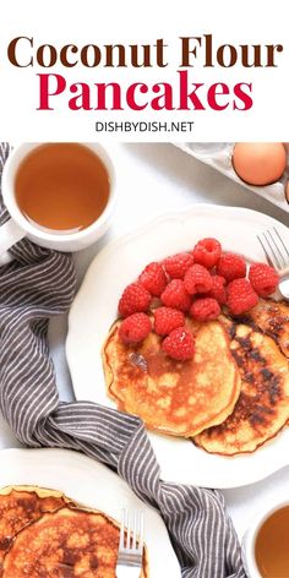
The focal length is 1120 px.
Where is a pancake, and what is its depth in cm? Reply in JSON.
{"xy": [174, 381], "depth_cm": 90.2}
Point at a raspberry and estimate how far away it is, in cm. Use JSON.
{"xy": [240, 296], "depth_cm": 88.9}
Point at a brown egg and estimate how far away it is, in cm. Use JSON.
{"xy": [258, 162], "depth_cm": 88.4}
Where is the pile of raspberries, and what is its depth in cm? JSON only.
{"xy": [190, 295], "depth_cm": 89.3}
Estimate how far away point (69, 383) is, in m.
0.92
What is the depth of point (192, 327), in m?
0.91
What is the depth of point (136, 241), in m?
0.91
